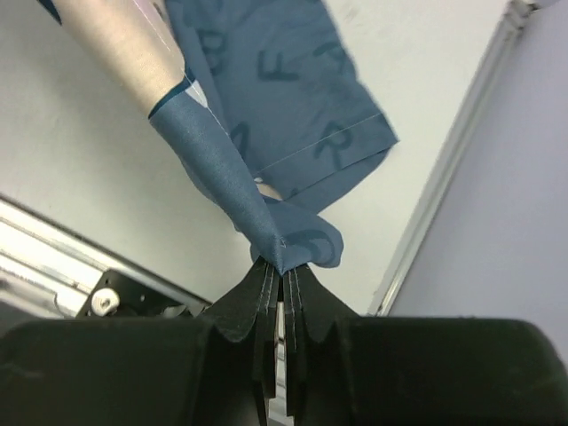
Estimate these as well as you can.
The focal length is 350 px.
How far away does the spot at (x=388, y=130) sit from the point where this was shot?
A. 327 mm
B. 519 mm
B. 519 mm
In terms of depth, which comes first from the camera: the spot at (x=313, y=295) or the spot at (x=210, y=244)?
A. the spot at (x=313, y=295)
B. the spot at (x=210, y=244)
A. the spot at (x=313, y=295)
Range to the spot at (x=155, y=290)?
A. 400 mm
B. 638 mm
A. 400 mm
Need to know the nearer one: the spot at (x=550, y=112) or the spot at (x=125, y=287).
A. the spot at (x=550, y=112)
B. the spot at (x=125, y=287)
B. the spot at (x=125, y=287)
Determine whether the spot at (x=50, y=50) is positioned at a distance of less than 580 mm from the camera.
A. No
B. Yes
B. Yes
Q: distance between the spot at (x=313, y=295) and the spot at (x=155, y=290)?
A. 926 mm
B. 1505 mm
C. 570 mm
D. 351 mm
D. 351 mm
